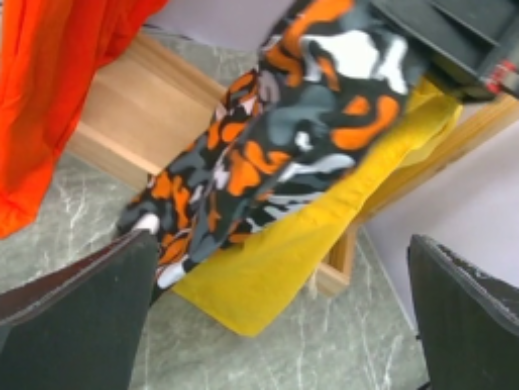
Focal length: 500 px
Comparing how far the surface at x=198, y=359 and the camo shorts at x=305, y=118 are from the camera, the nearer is the camo shorts at x=305, y=118.
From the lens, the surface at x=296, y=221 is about forty-nine centimetres away.
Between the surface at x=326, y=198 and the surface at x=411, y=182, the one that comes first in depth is the surface at x=326, y=198.
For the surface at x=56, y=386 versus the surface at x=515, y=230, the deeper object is the surface at x=515, y=230.
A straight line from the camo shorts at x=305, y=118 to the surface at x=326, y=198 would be eighteen centimetres long.
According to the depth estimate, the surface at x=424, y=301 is thirteen centimetres from the camera.
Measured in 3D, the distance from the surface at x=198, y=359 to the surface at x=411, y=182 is thirty-seven centimetres.
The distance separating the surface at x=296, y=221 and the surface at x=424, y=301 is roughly thirty-six centimetres.
